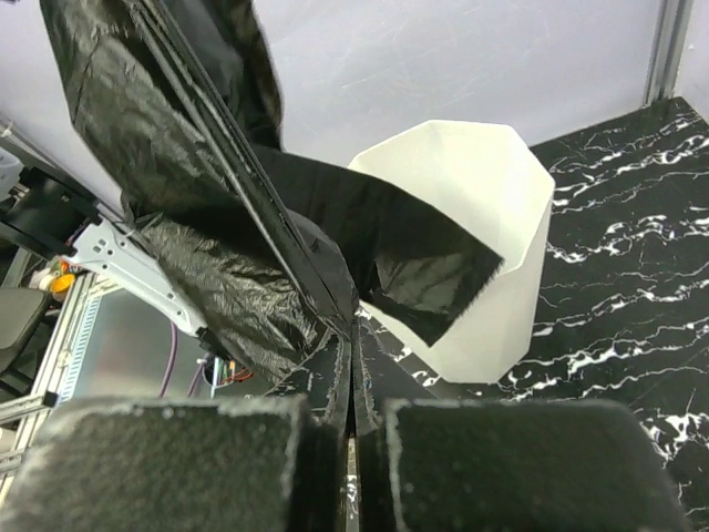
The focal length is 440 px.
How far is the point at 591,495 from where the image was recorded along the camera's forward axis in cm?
3.1

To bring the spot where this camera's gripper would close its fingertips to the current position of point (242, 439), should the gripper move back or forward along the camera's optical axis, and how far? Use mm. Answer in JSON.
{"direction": "back", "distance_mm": 116}

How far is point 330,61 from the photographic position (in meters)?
0.660

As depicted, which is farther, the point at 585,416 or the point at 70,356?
the point at 70,356

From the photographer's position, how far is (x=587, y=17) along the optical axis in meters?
0.638

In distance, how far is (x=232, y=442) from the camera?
0.033 m

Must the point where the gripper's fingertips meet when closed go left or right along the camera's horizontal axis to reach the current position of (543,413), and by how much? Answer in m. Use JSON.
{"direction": "right", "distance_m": 0.017}

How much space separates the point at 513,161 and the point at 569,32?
1.251 feet

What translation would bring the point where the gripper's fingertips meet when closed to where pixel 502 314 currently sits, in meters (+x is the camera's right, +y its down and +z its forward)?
(0.134, 0.021, 0.249)

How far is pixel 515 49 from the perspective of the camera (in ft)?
2.192

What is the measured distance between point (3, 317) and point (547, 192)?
2271 millimetres

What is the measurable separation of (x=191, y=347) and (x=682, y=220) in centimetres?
82.2

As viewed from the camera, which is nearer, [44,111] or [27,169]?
[27,169]

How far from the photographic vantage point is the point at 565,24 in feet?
2.114

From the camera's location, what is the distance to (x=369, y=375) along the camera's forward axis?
0.299 ft

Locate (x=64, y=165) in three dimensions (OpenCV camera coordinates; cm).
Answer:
(-53.0, -18.9, 77.4)

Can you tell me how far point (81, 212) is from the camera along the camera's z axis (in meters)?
0.497

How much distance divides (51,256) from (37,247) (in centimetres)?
1.7

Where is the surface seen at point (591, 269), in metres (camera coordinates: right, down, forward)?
(0.329, -0.001, 0.610)

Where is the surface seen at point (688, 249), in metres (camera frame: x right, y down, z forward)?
(0.443, -0.028, 0.576)

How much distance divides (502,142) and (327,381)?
392 mm

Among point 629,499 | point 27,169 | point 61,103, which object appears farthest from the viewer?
point 61,103

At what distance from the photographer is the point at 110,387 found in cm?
82.9

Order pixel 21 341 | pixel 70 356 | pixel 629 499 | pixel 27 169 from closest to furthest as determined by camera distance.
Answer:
pixel 629 499, pixel 27 169, pixel 70 356, pixel 21 341

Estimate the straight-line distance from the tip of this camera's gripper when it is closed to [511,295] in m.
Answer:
0.261

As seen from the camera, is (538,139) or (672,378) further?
(538,139)

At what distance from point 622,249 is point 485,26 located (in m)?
0.381
